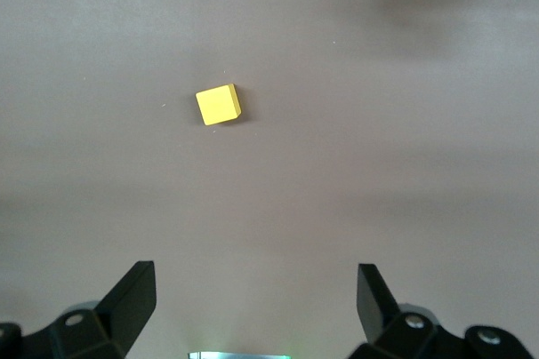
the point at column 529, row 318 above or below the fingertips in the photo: below
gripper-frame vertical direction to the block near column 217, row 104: up
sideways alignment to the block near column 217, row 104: left: 7.9 centimeters
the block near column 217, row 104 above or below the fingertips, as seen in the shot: above
